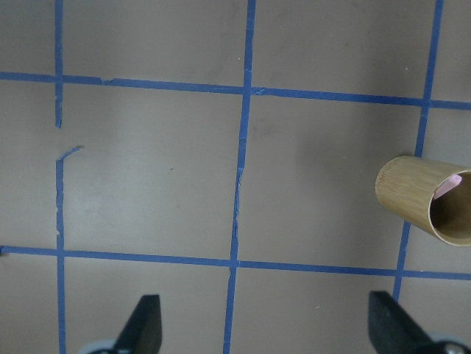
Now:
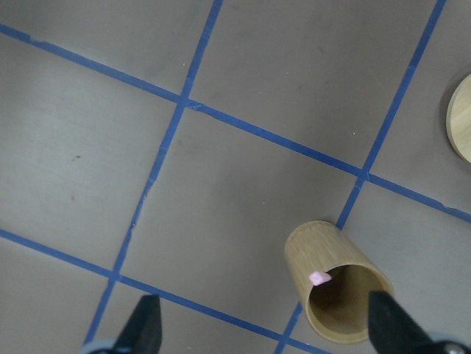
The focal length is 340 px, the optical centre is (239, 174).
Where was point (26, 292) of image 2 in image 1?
[161, 302]
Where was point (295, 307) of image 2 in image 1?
[400, 242]
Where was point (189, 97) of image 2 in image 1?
[252, 85]
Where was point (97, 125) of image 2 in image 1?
[180, 136]
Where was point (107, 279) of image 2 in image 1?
[227, 268]
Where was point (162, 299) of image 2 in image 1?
[280, 270]
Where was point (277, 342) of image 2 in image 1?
[393, 277]
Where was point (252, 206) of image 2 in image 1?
[335, 163]
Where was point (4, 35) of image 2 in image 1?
[79, 85]
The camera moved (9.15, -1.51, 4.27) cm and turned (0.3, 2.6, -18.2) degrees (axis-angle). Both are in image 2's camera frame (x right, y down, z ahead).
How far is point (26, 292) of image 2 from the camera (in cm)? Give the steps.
In image 1: (161, 302)
Lens distortion: small
With the camera's turn undone = (161, 302) rotated by (-0.3, -2.6, 18.2) degrees = (108, 272)
Shift in x = 108 − 26 = 82 px
Pixels from centre = 108 − 239 = -131 px
Depth = (focal length × move right − pixels from centre × move ahead) ÷ shift = (340 × 9.15 − (-131) × 4.27) ÷ 82 = (3111 − (-559.37)) ÷ 82 = 3670.37 ÷ 82 = 44.8 cm
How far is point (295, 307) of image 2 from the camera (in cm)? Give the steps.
In image 1: (400, 242)
Lens distortion: small
With the camera's turn undone = (400, 242) rotated by (-0.3, -2.6, 18.2) degrees = (353, 286)
Shift in x = 353 − 295 = 58 px
Pixels from centre = 353 − 239 = 114 px
Depth = (focal length × move right − pixels from centre × move ahead) ÷ shift = (340 × 9.15 − 114 × 4.27) ÷ 58 = (3111 − 486.78) ÷ 58 = 2624.22 ÷ 58 = 45.2 cm
